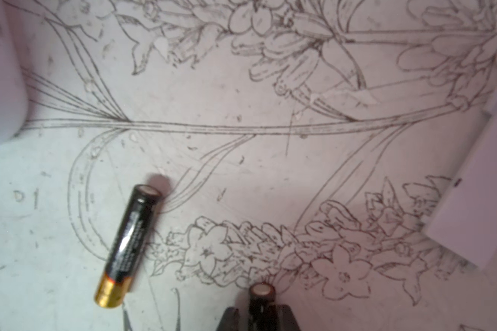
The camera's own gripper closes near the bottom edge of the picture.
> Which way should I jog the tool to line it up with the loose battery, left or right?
Left.
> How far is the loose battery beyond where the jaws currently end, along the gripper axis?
0.007 meters.
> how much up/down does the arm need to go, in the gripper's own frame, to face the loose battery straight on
0.028 meters up.
